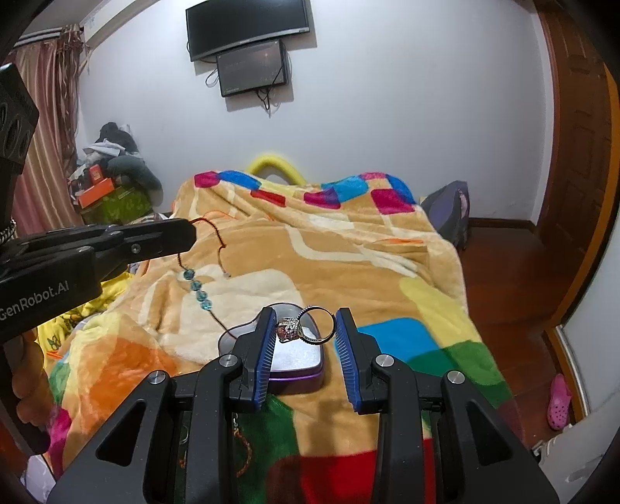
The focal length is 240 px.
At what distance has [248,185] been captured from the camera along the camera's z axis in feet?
2.445

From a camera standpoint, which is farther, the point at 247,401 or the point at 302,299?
the point at 302,299

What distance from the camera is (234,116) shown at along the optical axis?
4.118 feet

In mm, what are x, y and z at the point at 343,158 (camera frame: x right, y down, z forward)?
(252, -589, 1346)

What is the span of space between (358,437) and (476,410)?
13.5 centimetres

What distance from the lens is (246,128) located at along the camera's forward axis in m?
1.298

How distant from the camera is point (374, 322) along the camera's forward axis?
0.256 meters

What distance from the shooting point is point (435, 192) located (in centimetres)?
128.5

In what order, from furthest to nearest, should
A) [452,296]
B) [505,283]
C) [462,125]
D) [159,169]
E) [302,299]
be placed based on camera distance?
[159,169]
[462,125]
[505,283]
[452,296]
[302,299]

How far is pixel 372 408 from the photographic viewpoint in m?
0.066

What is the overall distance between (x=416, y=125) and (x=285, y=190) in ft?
3.213

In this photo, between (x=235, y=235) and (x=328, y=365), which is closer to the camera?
(x=328, y=365)

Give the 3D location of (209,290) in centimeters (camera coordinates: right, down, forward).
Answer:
(-13.8, 5.1, 33.6)

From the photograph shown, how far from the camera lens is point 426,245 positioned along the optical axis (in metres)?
0.438

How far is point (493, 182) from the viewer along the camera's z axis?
48.38 inches

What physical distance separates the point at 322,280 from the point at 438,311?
0.163 meters

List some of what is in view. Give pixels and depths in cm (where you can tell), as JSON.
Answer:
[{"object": "purple heart-shaped tin", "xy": [294, 360], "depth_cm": 19.9}, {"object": "patchwork orange blanket", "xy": [329, 252], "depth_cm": 37.4}, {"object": "silver ring", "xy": [306, 325]}, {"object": "backpack", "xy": [449, 213], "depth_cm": 113.4}]

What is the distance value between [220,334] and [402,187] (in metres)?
0.646
